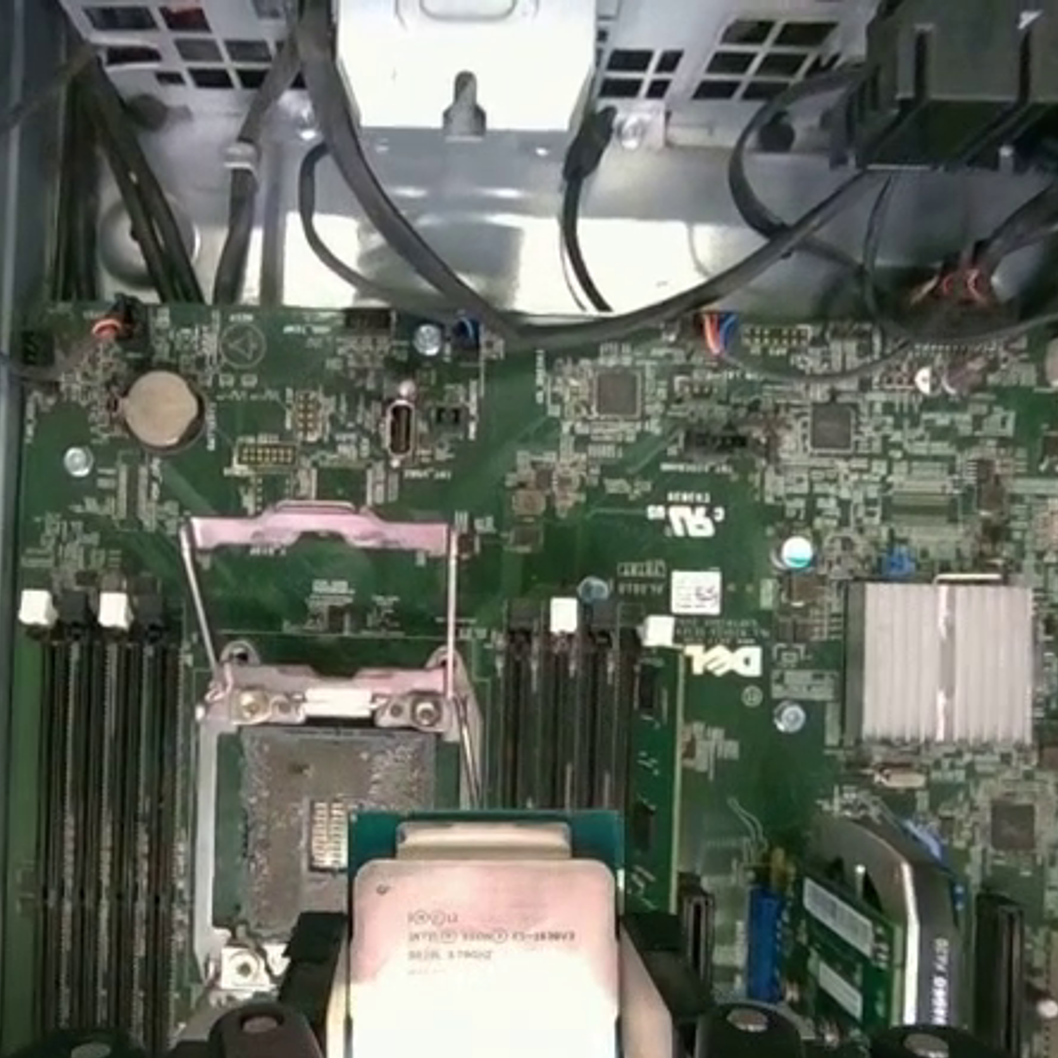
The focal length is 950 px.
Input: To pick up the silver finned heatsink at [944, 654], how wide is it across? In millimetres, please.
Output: 46 mm, roughly.
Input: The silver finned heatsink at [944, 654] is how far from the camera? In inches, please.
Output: Approximately 9.5 in.
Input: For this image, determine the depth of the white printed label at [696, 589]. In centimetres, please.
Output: Somewhere near 25.4 cm.
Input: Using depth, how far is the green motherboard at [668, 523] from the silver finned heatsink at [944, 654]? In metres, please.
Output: ~0.077 m
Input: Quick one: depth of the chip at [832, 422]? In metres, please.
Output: About 0.254 m.
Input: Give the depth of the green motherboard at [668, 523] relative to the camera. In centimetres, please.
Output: 25.4 cm or so.
